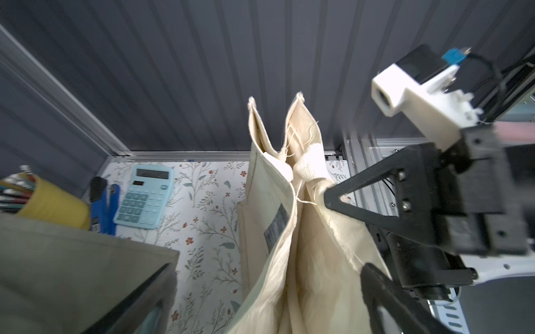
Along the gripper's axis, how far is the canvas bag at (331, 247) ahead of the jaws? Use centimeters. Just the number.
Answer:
7.0
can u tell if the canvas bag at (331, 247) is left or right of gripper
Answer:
right
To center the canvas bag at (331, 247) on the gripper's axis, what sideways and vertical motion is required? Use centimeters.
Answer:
6.4 to the right, 6.3 down
